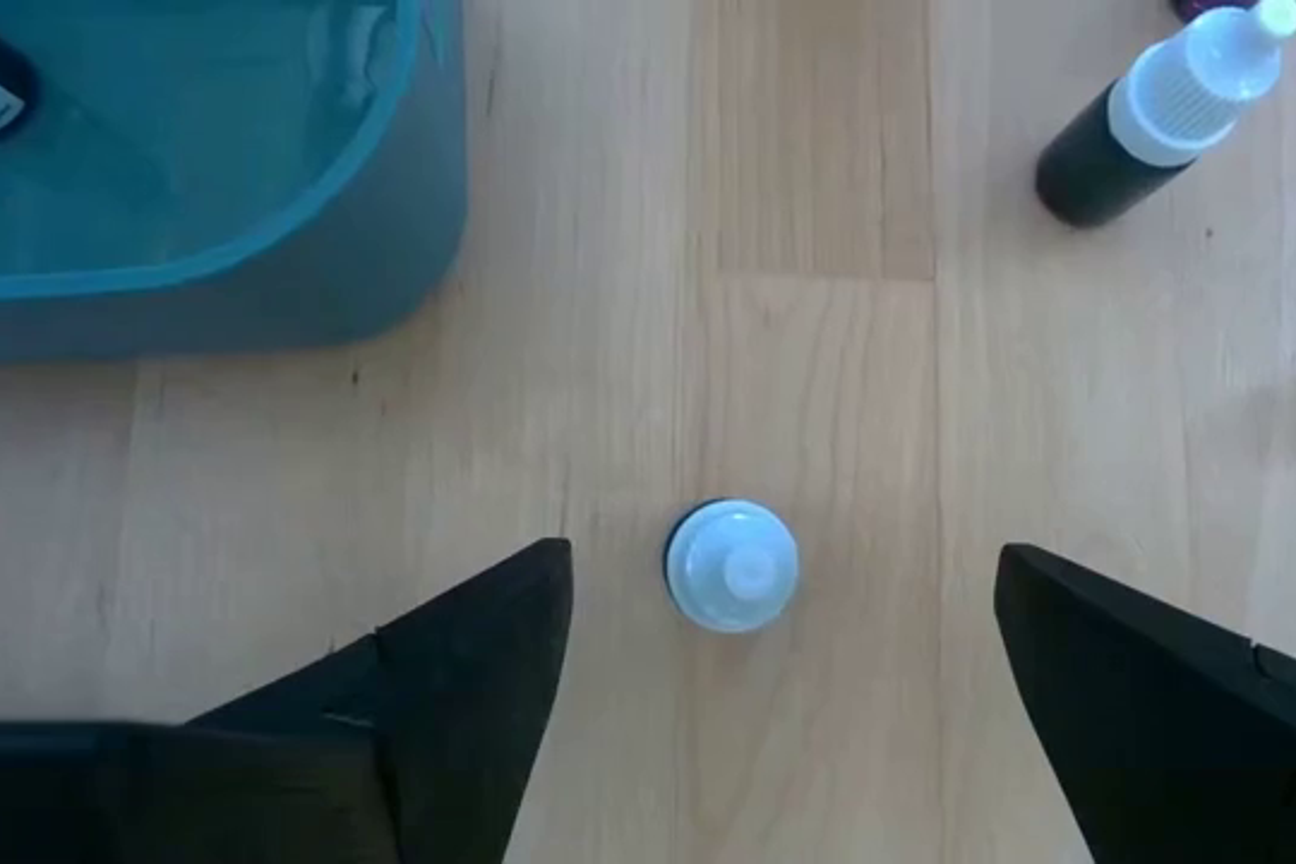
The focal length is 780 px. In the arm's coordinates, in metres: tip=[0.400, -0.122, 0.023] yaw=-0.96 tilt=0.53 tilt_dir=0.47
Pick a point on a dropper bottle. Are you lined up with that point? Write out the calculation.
Dropper bottle: pixel (728, 570)
Where the gripper would land: (782, 575)
Offset right in the picture ≈ -0.009 m
Offset up in the picture ≈ 0.000 m
Picture right, in the arm's axes = (cos(yaw), sin(yaw)) = (cos(-0.96), sin(-0.96)) = (0.574, -0.819)
Picture up, in the arm's axes = (-sin(yaw), cos(yaw)) = (0.819, 0.574)
Move = offset right × picture right + offset up × picture up = -0.009 × (0.574, -0.819) + 0.000 × (0.819, 0.574) = (-0.005, 0.007) m
Target = tip + move = (0.400, -0.122) + (-0.005, 0.007) = (0.395, -0.115) m
Distance to move = √((-0.005)² + 0.007²) = 0.009 m
Lined up (within 0.02 m)? 0.009 < 0.02, so yes
